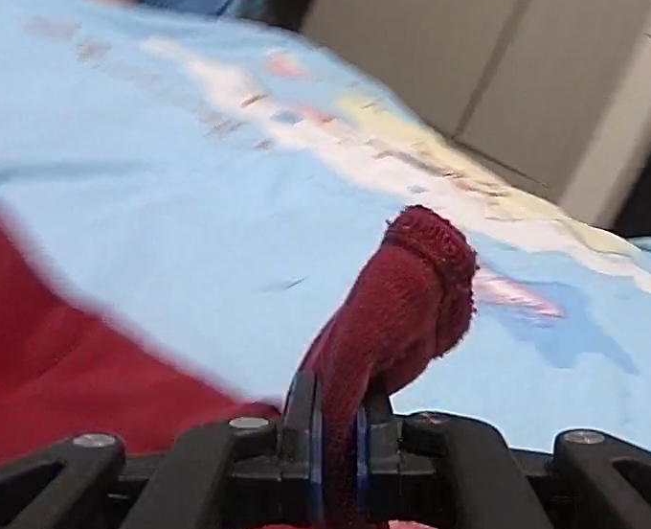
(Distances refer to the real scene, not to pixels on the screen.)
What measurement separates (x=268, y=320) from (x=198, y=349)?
0.238ft

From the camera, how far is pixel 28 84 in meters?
0.588

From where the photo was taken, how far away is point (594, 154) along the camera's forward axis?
2642mm

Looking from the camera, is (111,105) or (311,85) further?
(311,85)

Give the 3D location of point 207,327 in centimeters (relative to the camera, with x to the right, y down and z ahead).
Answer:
(-6.4, 3.5, 38.3)

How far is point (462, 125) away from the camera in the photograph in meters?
2.810

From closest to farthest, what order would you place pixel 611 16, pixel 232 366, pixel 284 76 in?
1. pixel 232 366
2. pixel 284 76
3. pixel 611 16

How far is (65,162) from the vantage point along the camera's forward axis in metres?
0.483

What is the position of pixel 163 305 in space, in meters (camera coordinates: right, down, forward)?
(-0.089, 0.023, 0.382)

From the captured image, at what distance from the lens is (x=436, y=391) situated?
1.403 ft

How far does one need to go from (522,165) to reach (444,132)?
34.6 cm

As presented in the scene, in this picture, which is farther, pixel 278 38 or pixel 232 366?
pixel 278 38

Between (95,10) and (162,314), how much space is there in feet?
2.864

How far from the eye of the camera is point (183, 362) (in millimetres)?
340

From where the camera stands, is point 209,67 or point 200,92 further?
point 209,67

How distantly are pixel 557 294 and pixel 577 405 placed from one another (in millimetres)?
276

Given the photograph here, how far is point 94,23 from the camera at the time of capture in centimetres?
100.2

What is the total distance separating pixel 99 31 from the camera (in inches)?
38.32

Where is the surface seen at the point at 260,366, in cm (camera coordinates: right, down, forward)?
(-3.4, 5.4, 37.1)

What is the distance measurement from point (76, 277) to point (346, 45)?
274.9 cm

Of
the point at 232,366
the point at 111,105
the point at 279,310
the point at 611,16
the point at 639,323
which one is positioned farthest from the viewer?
the point at 611,16

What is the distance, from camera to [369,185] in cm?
86.4

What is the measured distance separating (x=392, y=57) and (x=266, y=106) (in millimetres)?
1949
